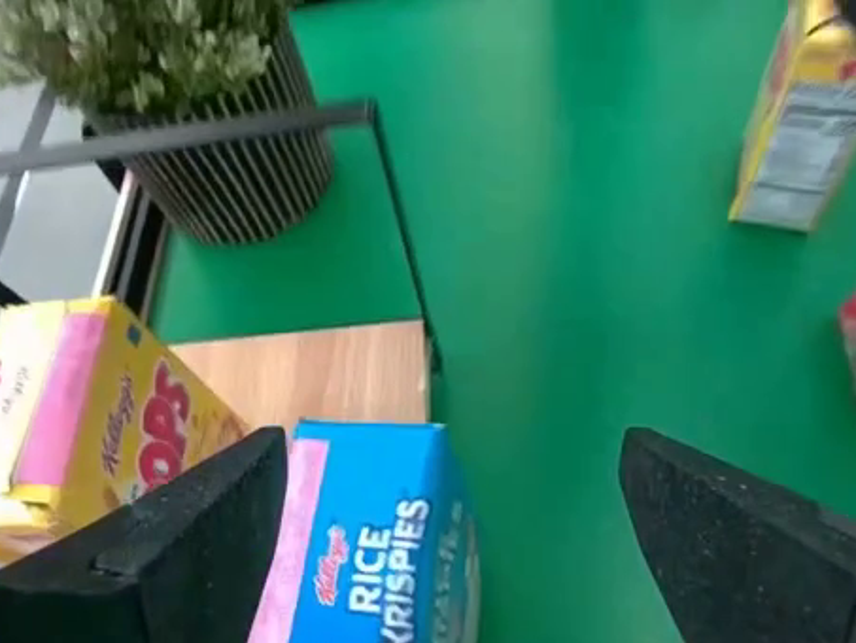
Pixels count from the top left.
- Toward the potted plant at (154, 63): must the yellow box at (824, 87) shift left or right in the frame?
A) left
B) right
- A
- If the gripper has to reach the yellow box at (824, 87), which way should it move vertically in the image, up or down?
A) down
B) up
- B
